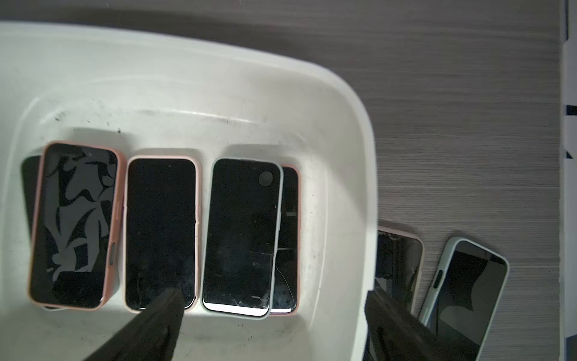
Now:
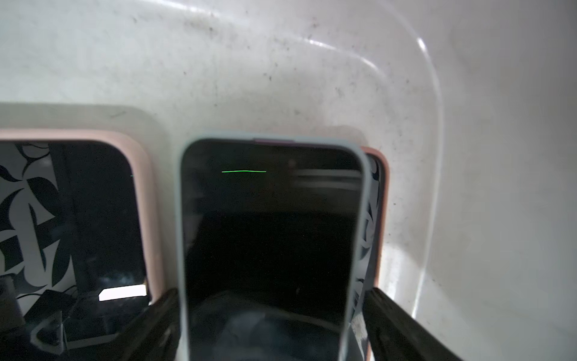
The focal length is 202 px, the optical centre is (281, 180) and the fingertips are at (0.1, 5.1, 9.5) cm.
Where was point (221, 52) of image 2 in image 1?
[230, 128]
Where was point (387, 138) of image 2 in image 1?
[305, 162]
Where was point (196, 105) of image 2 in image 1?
[220, 148]
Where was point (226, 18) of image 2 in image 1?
[233, 118]
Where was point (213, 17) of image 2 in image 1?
[228, 118]
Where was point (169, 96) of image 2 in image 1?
[210, 145]
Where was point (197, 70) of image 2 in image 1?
[221, 135]
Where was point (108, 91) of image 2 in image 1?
[190, 143]
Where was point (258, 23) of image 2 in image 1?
[244, 119]
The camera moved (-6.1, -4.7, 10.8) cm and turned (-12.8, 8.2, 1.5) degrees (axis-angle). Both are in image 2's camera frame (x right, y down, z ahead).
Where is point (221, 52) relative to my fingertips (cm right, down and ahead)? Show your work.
In image 1: (230, 128)
Lens distortion: small
Corrected for the turn = (230, 128) rotated by (12.8, -8.2, -1.5) degrees = (189, 74)
Disparity in x = 189 - 221 = -32 px
Pixels from centre = 189 - 281 = -92 px
Depth = (focal length × move right - pixels from centre × move ahead) / disparity = (202 × (-6.1) - (-92) × 10.8) / (-32) = (-1232.2 - (-993.6)) / (-32) = -238.6 / (-32) = 7.5 cm
Right of the camera ≈ -2.2 cm
Down from the camera ≈ -4.5 cm
Offset = (right, down, depth) - fingertips = (-2.2, -4.5, 7.5) - (0.1, 5.1, 9.5) = (-2.3, -9.6, -2.0) cm
Between the fingers? no
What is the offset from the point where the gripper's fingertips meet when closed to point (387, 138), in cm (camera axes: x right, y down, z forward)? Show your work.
In image 1: (305, 162)
Lens distortion: small
Corrected for the turn = (305, 162) rotated by (12.8, -8.2, -1.5) degrees = (275, 115)
Disparity in x = 275 - 387 = -112 px
Pixels from centre = 275 - 281 = -6 px
Depth = (focal length × move right - pixels from centre × move ahead) / disparity = (202 × (-6.1) - (-6) × 10.8) / (-112) = (-1232.2 - (-64.8)) / (-112) = -1167.4 / (-112) = 10.4 cm
Right of the camera = (x - centre x) × depth / focal length = (387 - 281) × 10.4 / 202 = 5.5 cm
Down from the camera = (y - centre y) × depth / focal length = (138 - 180) × 10.4 / 202 = -2.2 cm
Offset = (right, down, depth) - fingertips = (5.5, -2.2, 10.4) - (0.1, 5.1, 9.5) = (5.4, -7.3, 0.9) cm
Between the fingers? no
